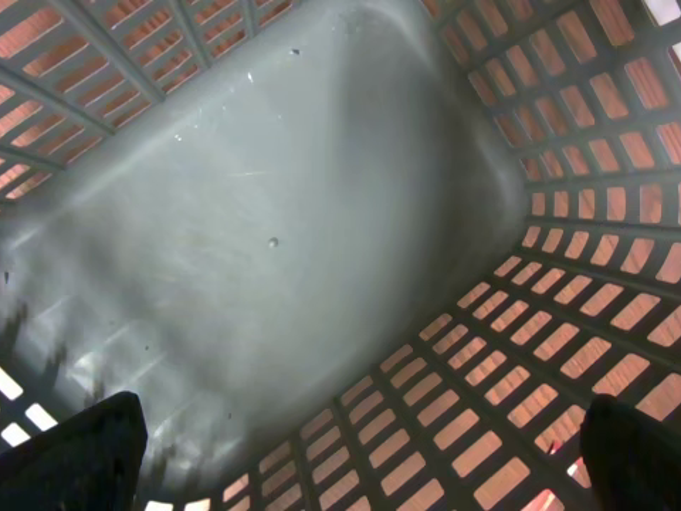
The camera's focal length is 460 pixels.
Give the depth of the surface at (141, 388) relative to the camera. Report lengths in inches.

13.0 in.

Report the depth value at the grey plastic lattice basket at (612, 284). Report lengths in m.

0.251 m.

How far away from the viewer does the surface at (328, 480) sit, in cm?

26.5 cm.

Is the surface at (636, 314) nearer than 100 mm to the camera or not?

No.

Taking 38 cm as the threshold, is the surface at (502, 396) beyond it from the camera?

No.

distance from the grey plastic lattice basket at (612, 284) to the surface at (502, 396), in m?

0.090 m.

